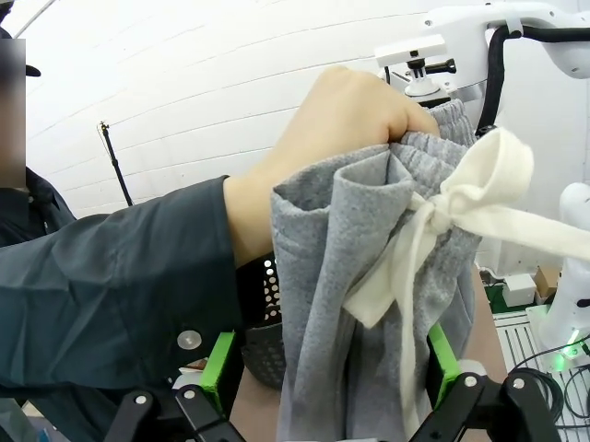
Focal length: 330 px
What's the depth to point (x=515, y=390)?
(A) 8 centimetres
(B) 5 centimetres
(C) 3 centimetres
(D) 12 centimetres
Answer:
(A) 8 centimetres
point (x=276, y=139) further than 100 centimetres from cam
(A) Yes
(B) No
Answer:
(A) Yes
quick check: point (x=183, y=136) or point (x=472, y=402) closer to cam?
(A) point (x=183, y=136)
(B) point (x=472, y=402)
Answer:
(B) point (x=472, y=402)
Tell me the distance from the viewpoint to point (x=542, y=297).
(A) 82 centimetres
(B) 129 centimetres
Answer:
(B) 129 centimetres
As seen in the photo, which lies farther from the camera: point (x=64, y=254) or point (x=277, y=127)?
(A) point (x=277, y=127)
(B) point (x=64, y=254)
Answer:
(A) point (x=277, y=127)
Please determine how far apart point (x=64, y=254) and point (x=472, y=402) are.
(A) 40 centimetres
(B) 81 centimetres
(C) 20 centimetres
Answer:
(C) 20 centimetres
How much is the distance from point (x=515, y=390) to point (x=183, y=136)?
(A) 104 centimetres
(B) 199 centimetres
(C) 384 centimetres
(D) 738 centimetres
Answer:
(B) 199 centimetres
